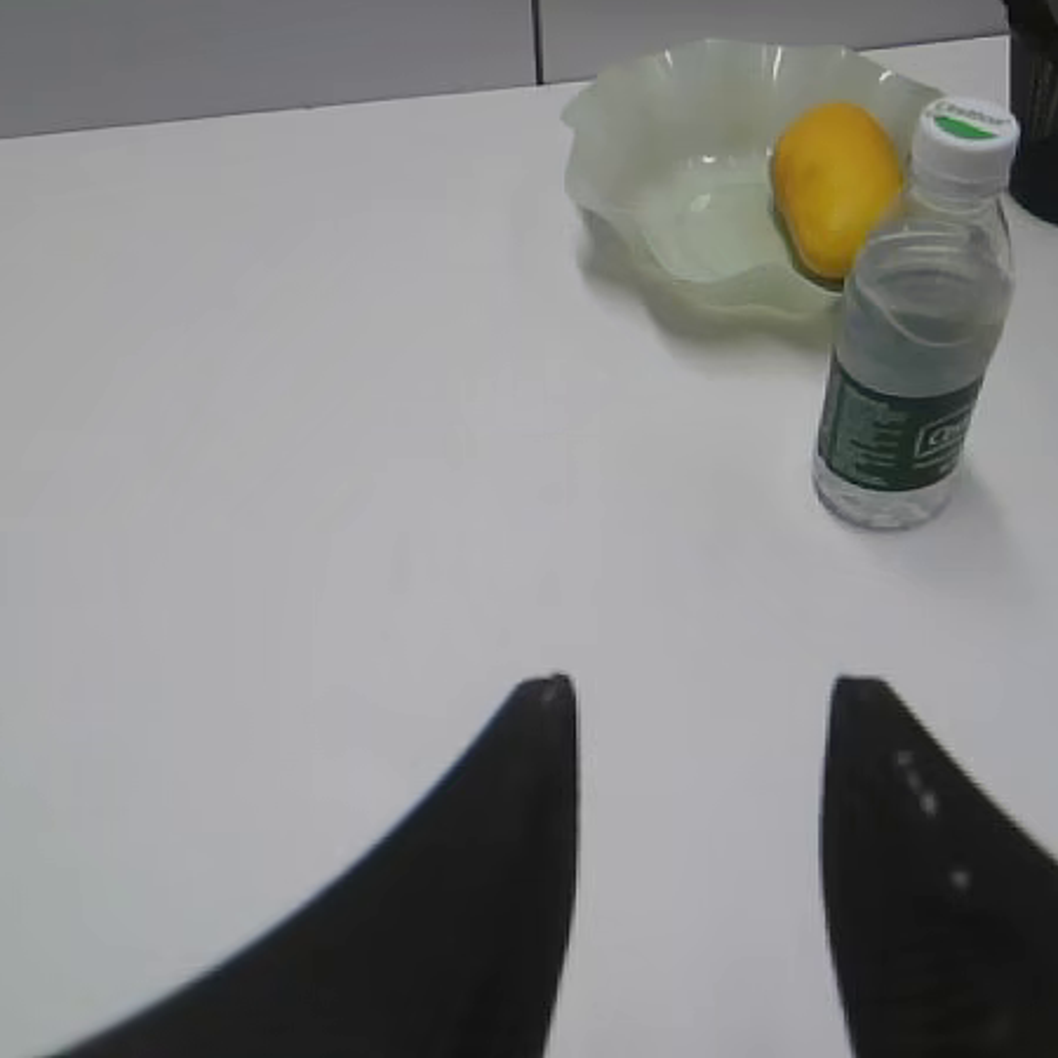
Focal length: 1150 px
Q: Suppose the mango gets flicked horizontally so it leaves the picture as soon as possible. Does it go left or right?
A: Right
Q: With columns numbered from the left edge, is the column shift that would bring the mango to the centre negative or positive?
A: Negative
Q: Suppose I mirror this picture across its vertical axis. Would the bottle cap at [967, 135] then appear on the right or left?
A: Left
